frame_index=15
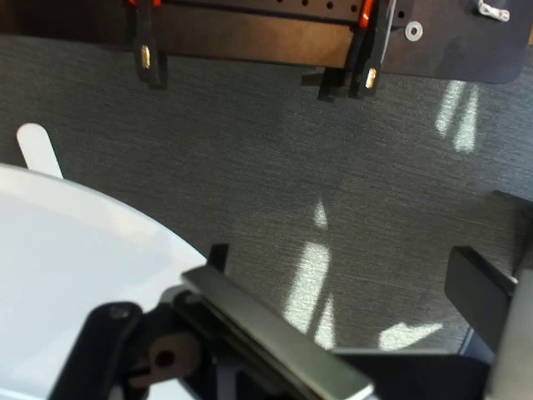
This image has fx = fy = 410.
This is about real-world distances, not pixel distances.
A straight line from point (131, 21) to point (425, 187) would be 1.3 metres long.
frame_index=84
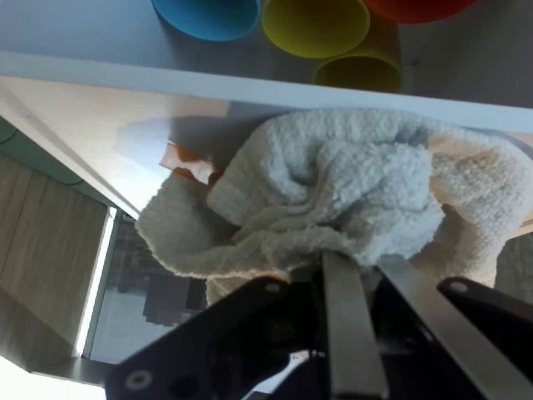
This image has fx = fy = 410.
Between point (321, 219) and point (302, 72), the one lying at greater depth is point (302, 72).
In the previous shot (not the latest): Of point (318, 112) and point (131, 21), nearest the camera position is point (131, 21).
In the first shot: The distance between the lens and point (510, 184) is 1.5 metres.
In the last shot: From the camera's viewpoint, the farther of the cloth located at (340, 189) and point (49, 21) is point (49, 21).
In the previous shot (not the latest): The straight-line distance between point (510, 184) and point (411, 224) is 0.4 metres.
